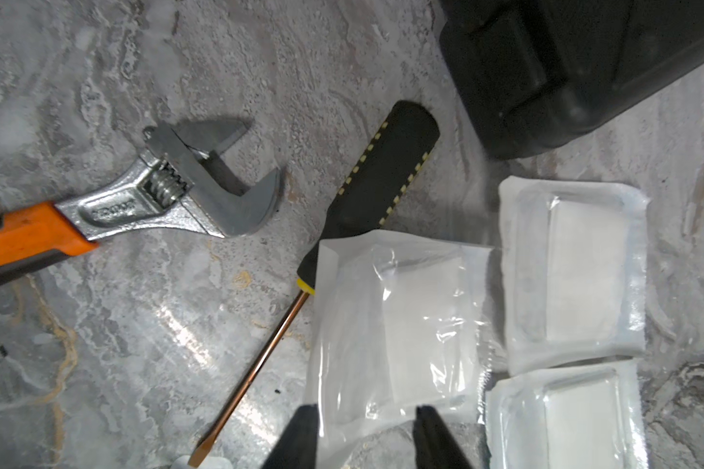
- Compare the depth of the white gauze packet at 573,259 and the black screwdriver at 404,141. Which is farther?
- The white gauze packet.
